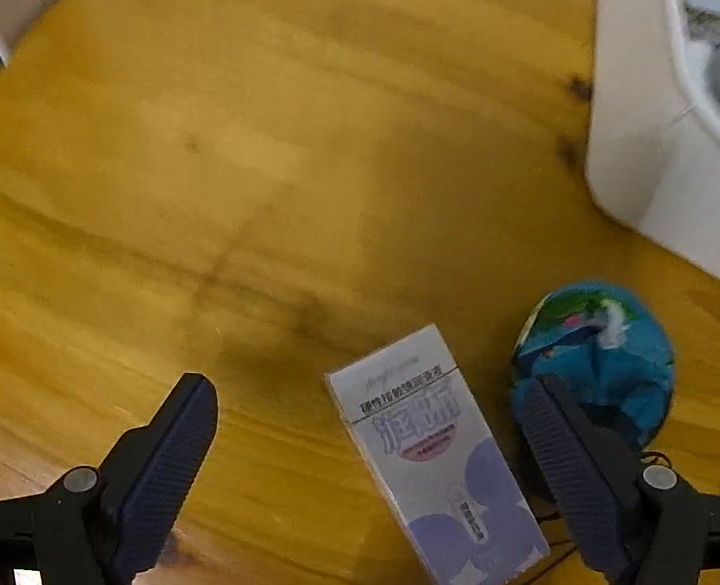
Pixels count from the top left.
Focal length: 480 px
- what's the real distance point (210, 329) to point (311, 188)
Use m. Digits only.
= 0.059
- what's the real distance point (355, 114) to point (282, 175)
Use m. Digits only.
= 0.038
- what's the real distance point (413, 498) to point (631, 136)
Use m. Digits only.
= 0.143
- Distance of point (355, 114) from the lens (m)? Digits only.
= 0.171
- how far past point (413, 498) is point (311, 188), depth-wise
Use m. Digits only.
= 0.048
